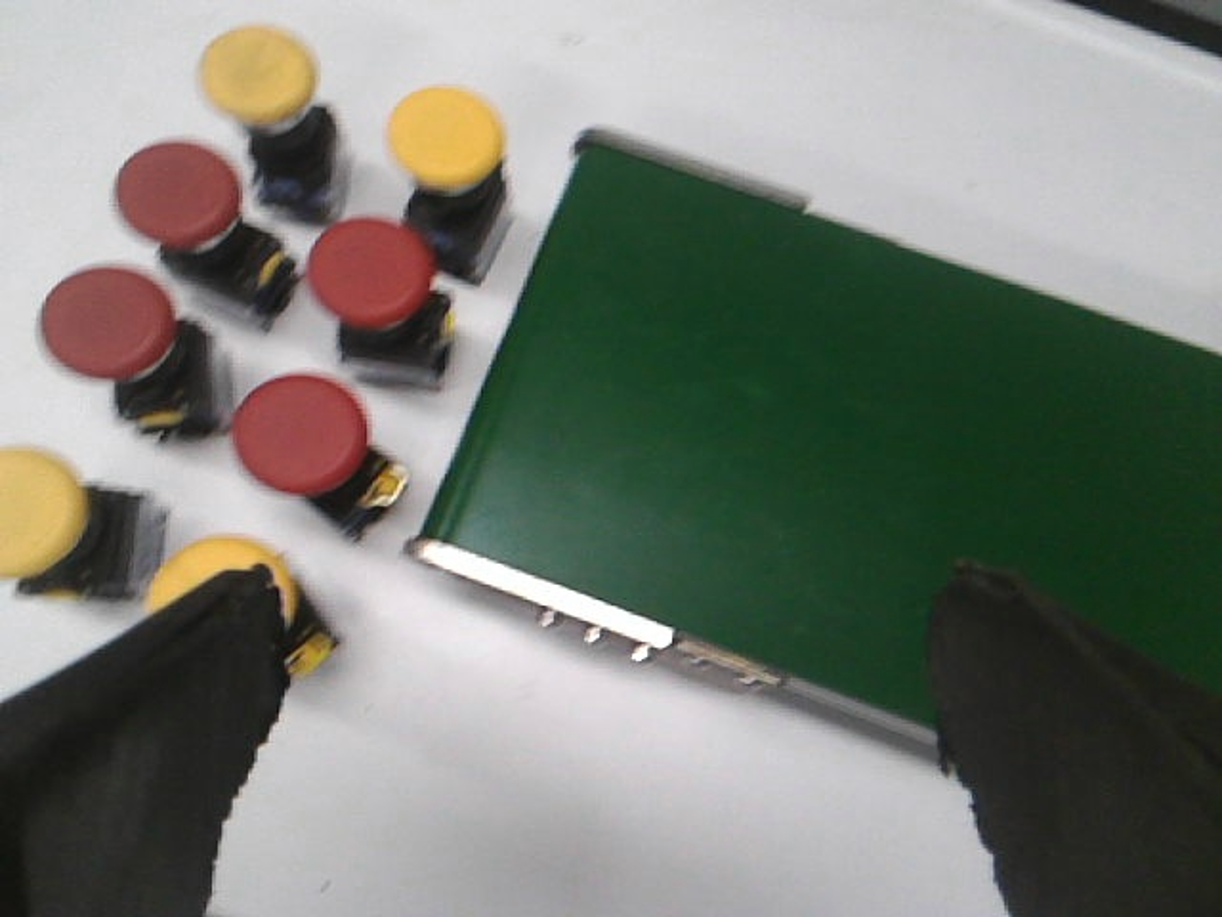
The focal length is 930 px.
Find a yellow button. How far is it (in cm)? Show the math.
Pixel: (443, 132)
Edges: (400, 160), (495, 113)
Span in the image = √((495 - 400)² + (160 - 113)²) = 106 px
Actual span ≈ 3.5 cm
Distance = focal length × actual span / span in the image = 930 × 3.5 / 106 = 30.7 cm
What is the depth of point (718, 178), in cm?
31.2
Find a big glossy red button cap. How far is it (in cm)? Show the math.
Pixel: (298, 428)
Edges: (233, 435), (367, 435)
Span in the image = 367 - 233 = 134 px
Actual span ≈ 3.8 cm
Distance = focal length × actual span / span in the image = 930 × 3.8 / 134 = 26.4 cm
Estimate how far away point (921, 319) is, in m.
0.303
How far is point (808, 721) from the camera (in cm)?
33.1
